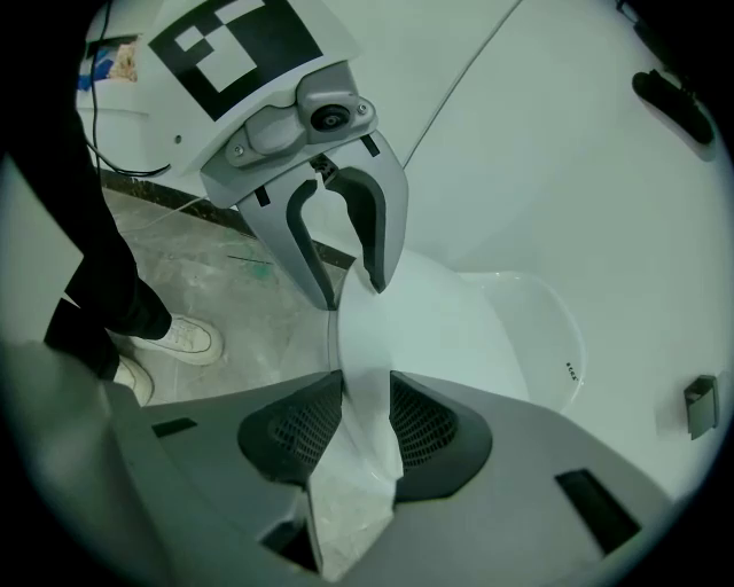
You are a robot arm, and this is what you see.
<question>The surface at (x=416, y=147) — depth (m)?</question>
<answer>0.429m.</answer>
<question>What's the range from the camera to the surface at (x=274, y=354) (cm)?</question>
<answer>Its depth is about 46.5cm.</answer>
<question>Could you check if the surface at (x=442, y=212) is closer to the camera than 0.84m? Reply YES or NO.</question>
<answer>YES</answer>
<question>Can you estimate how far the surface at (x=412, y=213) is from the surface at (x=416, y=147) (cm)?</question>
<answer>Looks like 24.6cm.</answer>
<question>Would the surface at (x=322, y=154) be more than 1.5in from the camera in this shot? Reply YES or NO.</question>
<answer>YES</answer>
